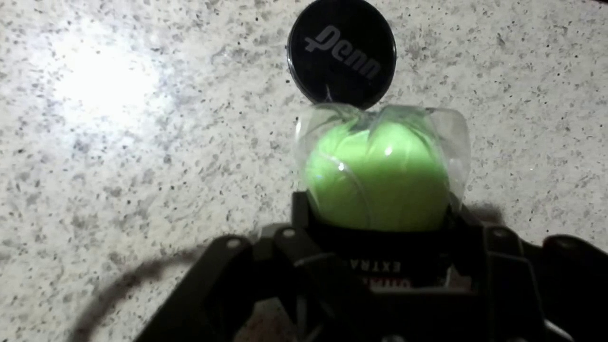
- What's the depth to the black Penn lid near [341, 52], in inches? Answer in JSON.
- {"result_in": 9.3}
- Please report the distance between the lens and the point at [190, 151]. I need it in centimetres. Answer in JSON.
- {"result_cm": 22.6}
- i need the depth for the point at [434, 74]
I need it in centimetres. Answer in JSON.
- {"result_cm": 26.5}
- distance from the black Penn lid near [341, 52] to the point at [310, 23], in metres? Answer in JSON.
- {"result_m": 0.028}
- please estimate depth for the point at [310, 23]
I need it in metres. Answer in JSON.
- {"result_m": 0.233}
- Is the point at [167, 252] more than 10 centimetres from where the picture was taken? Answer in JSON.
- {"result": true}
